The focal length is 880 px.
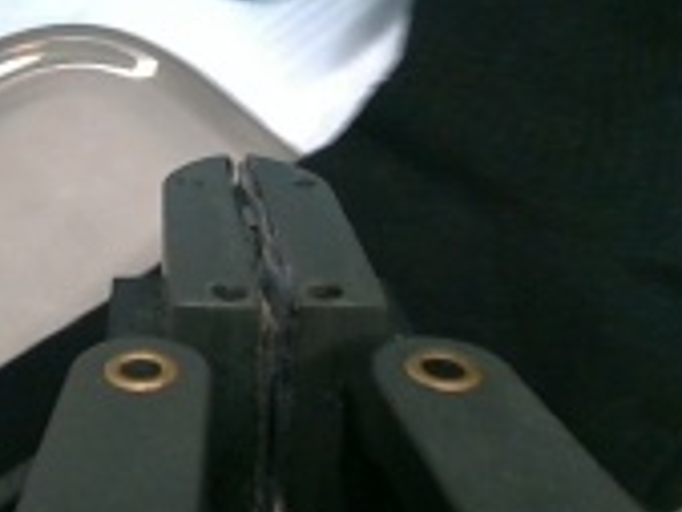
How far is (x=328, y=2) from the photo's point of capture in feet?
0.71

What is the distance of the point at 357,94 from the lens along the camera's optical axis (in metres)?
0.20

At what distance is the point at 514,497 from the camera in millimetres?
58

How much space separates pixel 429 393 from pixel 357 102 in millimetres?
143

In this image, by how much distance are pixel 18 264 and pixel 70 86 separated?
1.80 inches

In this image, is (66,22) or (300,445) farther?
(66,22)

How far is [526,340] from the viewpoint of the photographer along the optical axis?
0.560 feet

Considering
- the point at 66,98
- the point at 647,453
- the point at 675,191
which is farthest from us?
the point at 675,191

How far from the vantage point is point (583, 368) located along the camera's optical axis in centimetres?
16.8

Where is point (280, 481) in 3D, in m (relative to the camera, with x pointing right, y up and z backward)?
(-0.006, -0.020, -0.079)

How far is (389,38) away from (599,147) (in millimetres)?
54

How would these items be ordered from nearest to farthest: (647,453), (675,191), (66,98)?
1. (647,453)
2. (66,98)
3. (675,191)

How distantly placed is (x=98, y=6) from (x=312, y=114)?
0.06m

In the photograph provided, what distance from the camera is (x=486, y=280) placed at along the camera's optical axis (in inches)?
6.96

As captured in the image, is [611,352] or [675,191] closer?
[611,352]

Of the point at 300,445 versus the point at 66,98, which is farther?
the point at 66,98

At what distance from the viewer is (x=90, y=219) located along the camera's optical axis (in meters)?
0.17

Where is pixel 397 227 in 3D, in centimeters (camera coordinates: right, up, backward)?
(1.0, 0.6, -17.9)

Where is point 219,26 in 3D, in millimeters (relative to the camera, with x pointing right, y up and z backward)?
(-29, 55, -204)

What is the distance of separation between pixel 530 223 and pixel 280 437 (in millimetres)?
116

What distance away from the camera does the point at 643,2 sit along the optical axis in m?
0.23

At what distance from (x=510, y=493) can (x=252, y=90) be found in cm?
15.0

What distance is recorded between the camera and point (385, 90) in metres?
0.19
